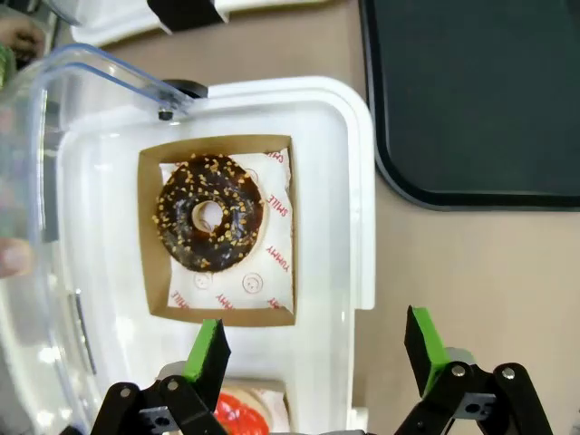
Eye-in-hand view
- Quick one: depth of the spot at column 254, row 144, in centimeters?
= 25.2
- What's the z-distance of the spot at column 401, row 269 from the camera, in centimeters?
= 26.3
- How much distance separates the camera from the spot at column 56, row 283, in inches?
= 10.9
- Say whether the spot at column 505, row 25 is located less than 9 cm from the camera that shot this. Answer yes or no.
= no
